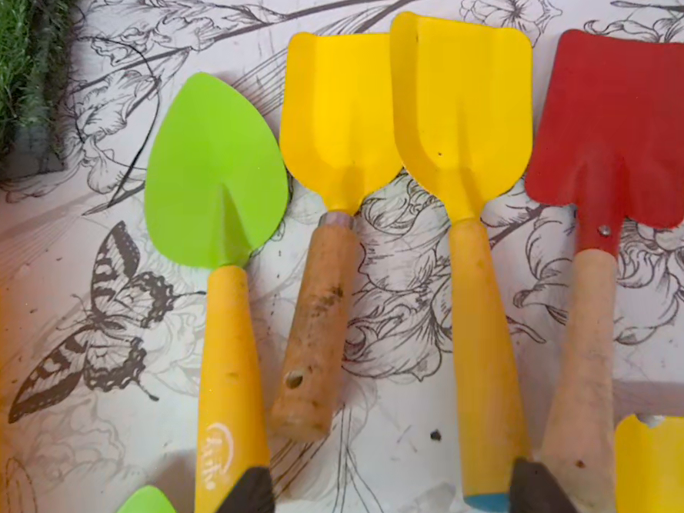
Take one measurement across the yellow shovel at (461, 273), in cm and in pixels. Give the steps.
Actual span ≈ 18.9 cm
Opposite edges: (461, 22), (461, 462)
Span in the image = 462 − 22 = 440 px
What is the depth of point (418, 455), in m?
0.199
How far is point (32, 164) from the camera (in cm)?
27.9
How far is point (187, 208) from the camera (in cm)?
25.5
